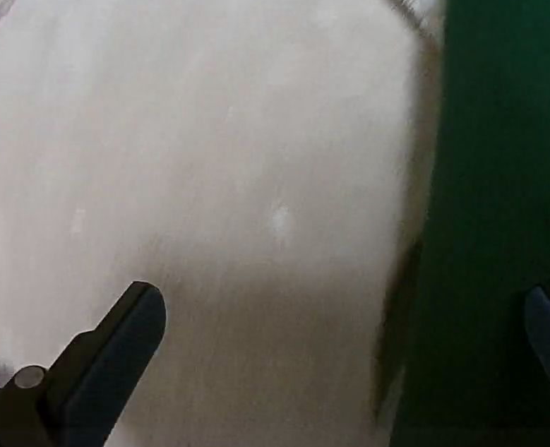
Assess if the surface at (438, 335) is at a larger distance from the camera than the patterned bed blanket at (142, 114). No
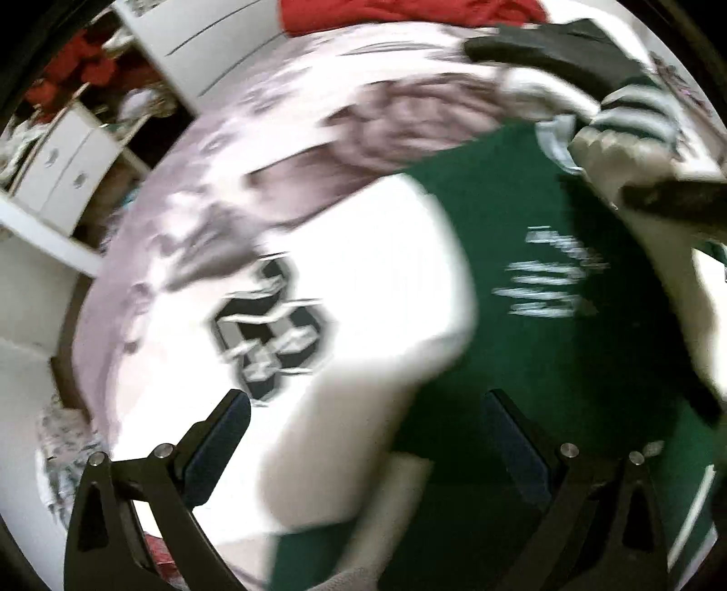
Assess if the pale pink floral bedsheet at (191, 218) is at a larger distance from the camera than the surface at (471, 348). Yes
